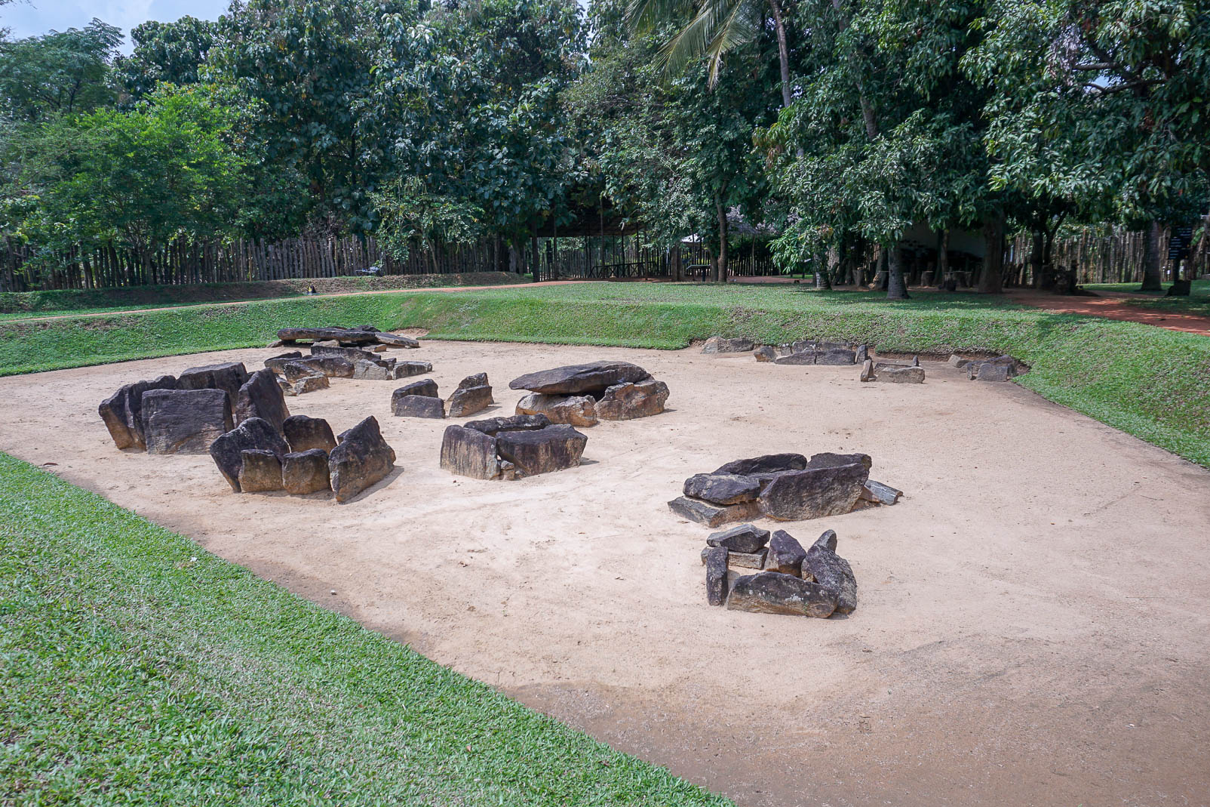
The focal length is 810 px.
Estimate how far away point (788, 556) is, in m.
4.82
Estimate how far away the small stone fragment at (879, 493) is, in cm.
622.7
